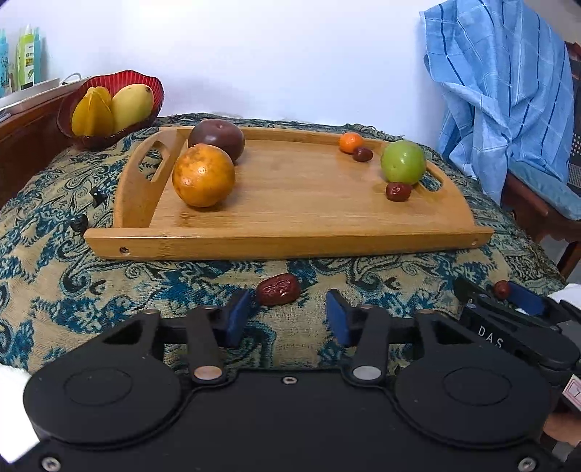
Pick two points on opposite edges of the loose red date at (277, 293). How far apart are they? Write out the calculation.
Physical size ≈ 1.9 cm
Opposite edges: (273, 276), (281, 305)
Size in the image = √((281 − 273)² + (305 − 276)²) = 30 px
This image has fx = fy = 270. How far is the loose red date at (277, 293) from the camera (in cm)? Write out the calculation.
Depth = focal length × physical size / size in the image = 270 × 1.9 / 30 = 17.1 cm
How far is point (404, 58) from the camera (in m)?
0.59
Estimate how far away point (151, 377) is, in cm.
5.3
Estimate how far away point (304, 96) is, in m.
0.64
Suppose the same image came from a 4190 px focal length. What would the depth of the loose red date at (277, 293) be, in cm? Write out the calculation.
Depth = focal length × physical size / size in the image = 4190 × 1.9 / 30 = 265.4 cm
